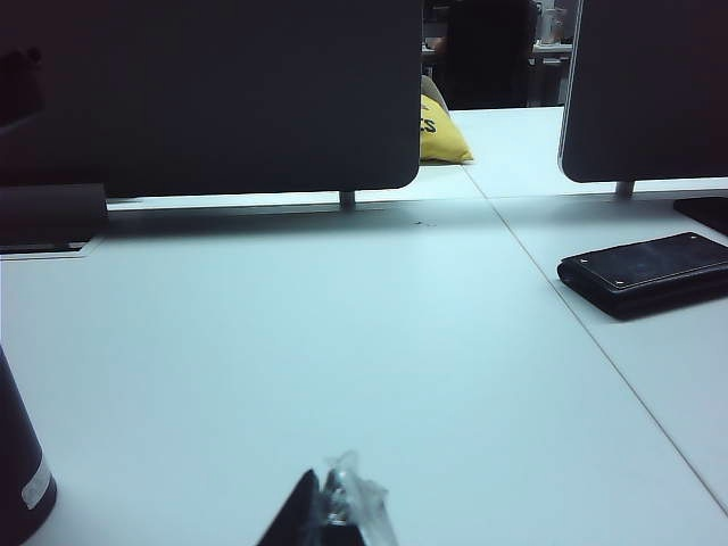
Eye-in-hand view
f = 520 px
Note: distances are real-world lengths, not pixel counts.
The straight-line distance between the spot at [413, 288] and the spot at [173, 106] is 0.398m.
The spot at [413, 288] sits 0.518m from the camera.
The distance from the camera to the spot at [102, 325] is 0.465m.
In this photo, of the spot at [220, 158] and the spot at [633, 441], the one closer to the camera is the spot at [633, 441].
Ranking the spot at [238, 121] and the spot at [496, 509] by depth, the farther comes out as the spot at [238, 121].
